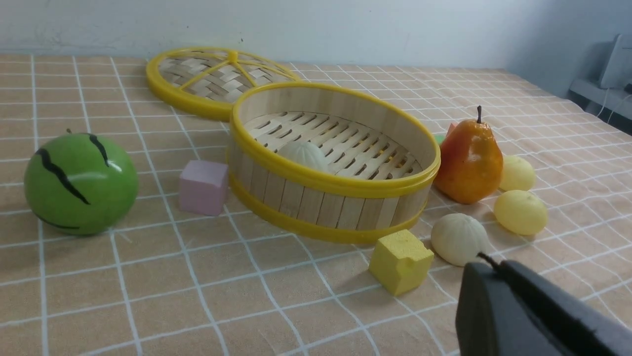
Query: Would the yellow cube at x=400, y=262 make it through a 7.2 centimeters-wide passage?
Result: Yes
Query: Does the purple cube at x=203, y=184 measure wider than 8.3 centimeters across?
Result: No
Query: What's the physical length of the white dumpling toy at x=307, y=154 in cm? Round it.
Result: 4 centimeters
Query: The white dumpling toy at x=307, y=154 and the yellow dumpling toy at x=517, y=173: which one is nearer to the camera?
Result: The white dumpling toy
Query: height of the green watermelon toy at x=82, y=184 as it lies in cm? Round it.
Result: 7 centimeters
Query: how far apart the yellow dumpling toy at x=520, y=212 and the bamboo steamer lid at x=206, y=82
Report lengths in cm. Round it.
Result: 40 centimeters
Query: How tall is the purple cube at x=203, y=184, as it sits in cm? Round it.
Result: 3 centimeters
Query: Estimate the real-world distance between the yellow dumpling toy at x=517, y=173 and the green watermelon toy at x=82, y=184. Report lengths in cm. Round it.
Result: 46 centimeters
